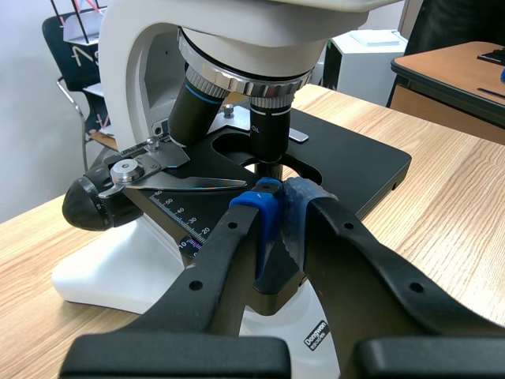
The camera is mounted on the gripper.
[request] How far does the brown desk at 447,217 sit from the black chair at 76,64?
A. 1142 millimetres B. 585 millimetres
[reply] A. 1142 millimetres
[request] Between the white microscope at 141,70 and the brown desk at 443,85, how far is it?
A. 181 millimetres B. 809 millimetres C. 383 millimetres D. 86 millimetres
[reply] B. 809 millimetres
